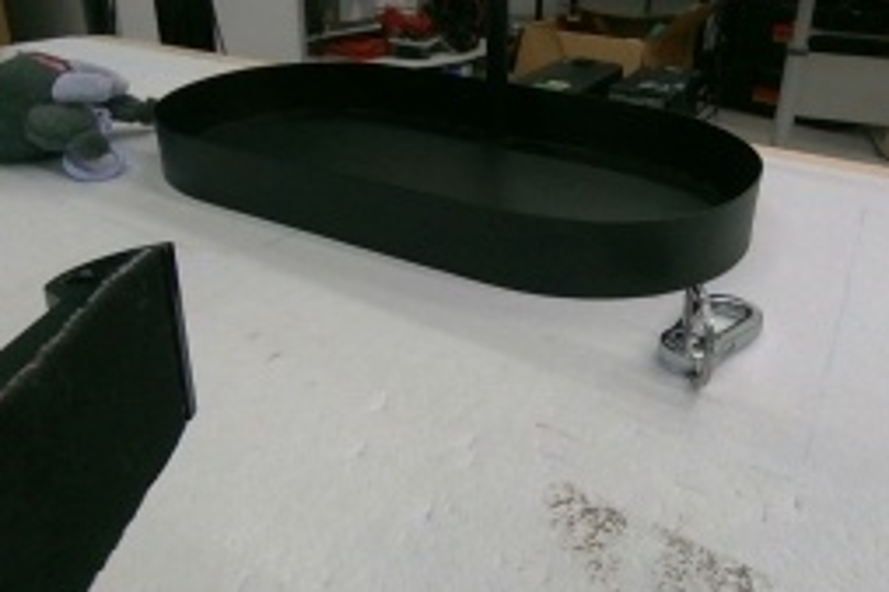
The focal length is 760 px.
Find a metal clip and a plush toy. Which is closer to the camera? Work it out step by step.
Metal clip: at (698, 345), depth ≈ 22.6 cm
Plush toy: at (29, 106), depth ≈ 35.8 cm
Comparison: 22.6 < 35.8
Closer: metal clip
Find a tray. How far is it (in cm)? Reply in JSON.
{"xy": [551, 194], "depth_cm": 34.9}
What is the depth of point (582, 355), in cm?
23.2
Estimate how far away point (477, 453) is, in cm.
19.2
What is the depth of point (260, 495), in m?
0.18
